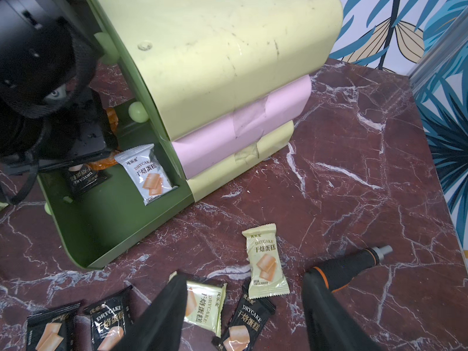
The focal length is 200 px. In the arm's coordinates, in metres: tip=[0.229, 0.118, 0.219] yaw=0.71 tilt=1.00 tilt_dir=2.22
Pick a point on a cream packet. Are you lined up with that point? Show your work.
Cream packet: at (269, 283)
Going straight down, the gripper lands at: (228, 293)
Offset right in the image: about 0.054 m
Offset up in the image: about 0.011 m
Image right, in the arm's axes = (cos(yaw), sin(yaw)) = (cos(0.71), sin(0.71)) = (0.758, 0.652)
Image up, in the arm's axes = (-sin(yaw), cos(yaw)) = (-0.652, 0.758)
Move = offset right * image right + offset up * image up = 0.054 * (0.758, 0.652) + 0.011 * (-0.652, 0.758) = (0.034, 0.044) m
New position = tip + move = (0.229, 0.118) + (0.034, 0.044) = (0.263, 0.162) m
Distance to move = sqrt(0.034^2 + 0.044^2) = 0.056 m
Lined up (within 0.02 m)? 0.056 >= 0.02, so no
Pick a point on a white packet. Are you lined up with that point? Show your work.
White packet: at (137, 160)
Going straight down, the gripper lands at: (228, 293)
Offset right in the image: about -0.147 m
Offset up in the image: about 0.161 m
Image right, in the arm's axes = (cos(yaw), sin(yaw)) = (cos(0.71), sin(0.71)) = (0.758, 0.652)
Image up, in the arm's axes = (-sin(yaw), cos(yaw)) = (-0.652, 0.758)
Move = offset right * image right + offset up * image up = -0.147 * (0.758, 0.652) + 0.161 * (-0.652, 0.758) = (-0.216, 0.026) m
New position = tip + move = (0.229, 0.118) + (-0.216, 0.026) = (0.013, 0.144) m
Distance to move = sqrt((-0.216)^2 + 0.026^2) = 0.218 m
Lined up (within 0.02 m)? 0.218 >= 0.02, so no
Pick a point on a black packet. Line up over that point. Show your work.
Black packet: at (49, 324)
Going straight down, the gripper lands at: (228, 293)
Offset right in the image: about -0.207 m
Offset up in the image: about -0.033 m
Image right, in the arm's axes = (cos(yaw), sin(yaw)) = (cos(0.71), sin(0.71)) = (0.758, 0.652)
Image up, in the arm's axes = (-sin(yaw), cos(yaw)) = (-0.652, 0.758)
Move = offset right * image right + offset up * image up = -0.207 * (0.758, 0.652) + (-0.033) * (-0.652, 0.758) = (-0.135, -0.160) m
New position = tip + move = (0.229, 0.118) + (-0.135, -0.160) = (0.094, -0.042) m
Distance to move = sqrt((-0.135)^2 + (-0.160)^2) = 0.209 m
Lined up before the move (within 0.02 m)? 0.209 >= 0.02, so no
